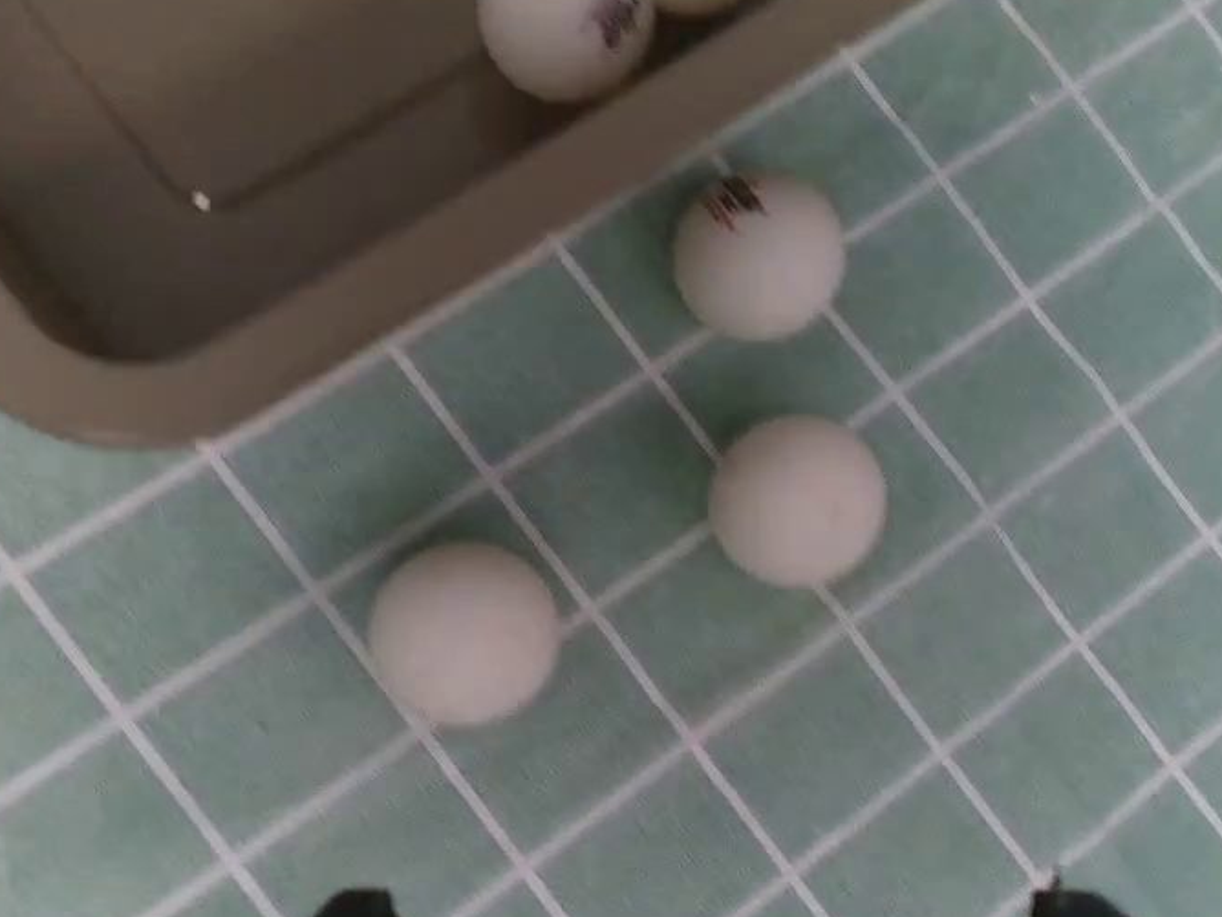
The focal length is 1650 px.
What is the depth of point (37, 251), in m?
0.357
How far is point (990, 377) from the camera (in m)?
0.413
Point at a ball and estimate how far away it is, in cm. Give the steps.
Location: (463, 617)
Edge pixels: (376, 664), (553, 604)
Span in the image = sqrt((553 - 376)^2 + (664 - 604)^2) = 187 px
Actual span: about 3.8 cm
Distance = focal length * actual span / span in the image = 1650 * 3.8 / 187 = 33.5 cm
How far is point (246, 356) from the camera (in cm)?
27.6
